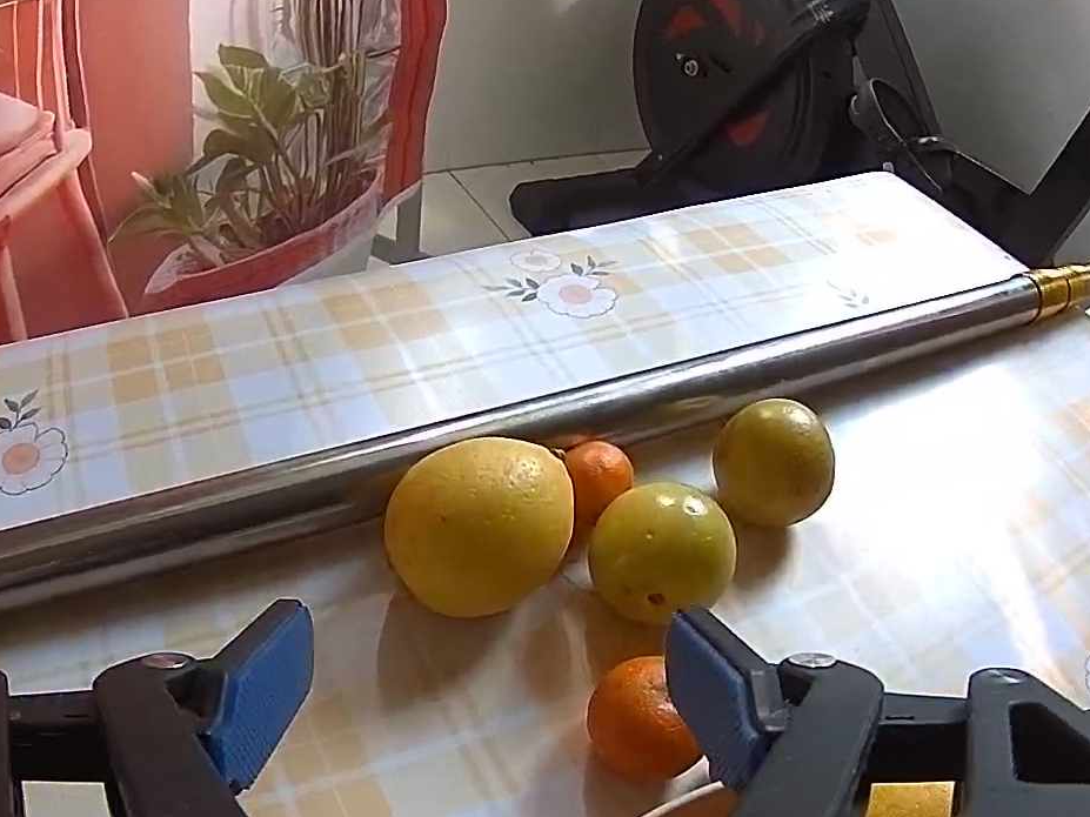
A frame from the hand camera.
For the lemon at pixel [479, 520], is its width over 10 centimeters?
no
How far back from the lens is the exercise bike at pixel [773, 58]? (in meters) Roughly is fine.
1.07 meters
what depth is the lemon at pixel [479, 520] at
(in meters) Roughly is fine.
0.26 meters
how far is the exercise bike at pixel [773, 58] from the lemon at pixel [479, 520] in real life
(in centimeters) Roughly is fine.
104 centimeters
